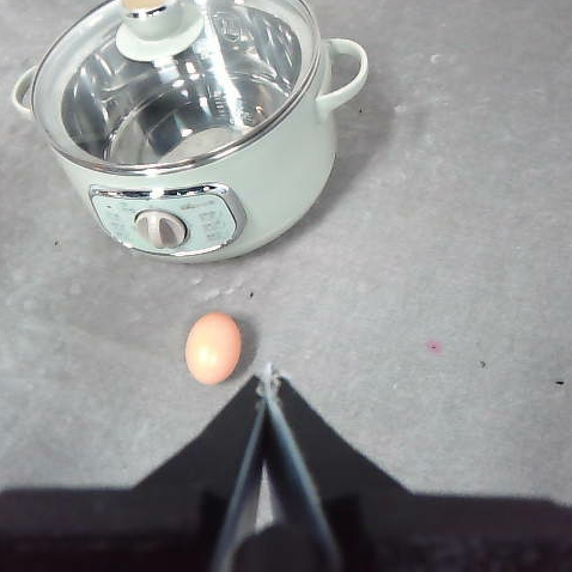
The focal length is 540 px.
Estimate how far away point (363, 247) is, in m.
0.48
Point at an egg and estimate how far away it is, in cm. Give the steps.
Pixel: (212, 347)
Edge pixels: (213, 312), (213, 384)
Size in the image = 384 - 312 = 72 px
Physical size ≈ 5.7 cm
Distance = focal length * physical size / size in the image = 540 * 5.7 / 72 = 42.8 cm
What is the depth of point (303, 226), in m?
0.50
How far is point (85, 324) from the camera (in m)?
0.48
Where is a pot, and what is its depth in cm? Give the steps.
Pixel: (275, 176)
Edge pixels: (81, 197), (317, 28)
Size in the image = sqrt((317 - 81)^2 + (197 - 28)^2) = 290 px
Physical size ≈ 22.9 cm
Distance = focal length * physical size / size in the image = 540 * 22.9 / 290 = 42.6 cm
